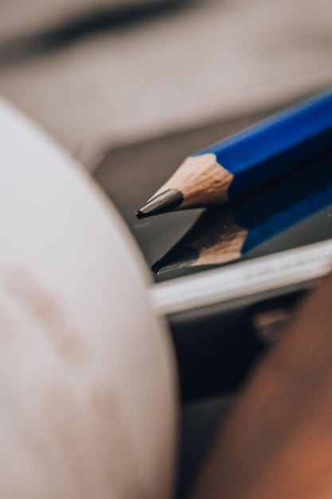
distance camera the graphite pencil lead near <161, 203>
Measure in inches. 4.0 in.
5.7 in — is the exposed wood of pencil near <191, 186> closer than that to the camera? Yes.
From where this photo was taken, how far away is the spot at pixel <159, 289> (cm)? 10.9 cm.
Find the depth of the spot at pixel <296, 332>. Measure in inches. 3.6 in.
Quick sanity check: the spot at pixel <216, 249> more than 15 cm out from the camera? No.
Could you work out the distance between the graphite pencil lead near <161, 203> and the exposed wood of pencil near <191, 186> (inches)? 0.2 in.
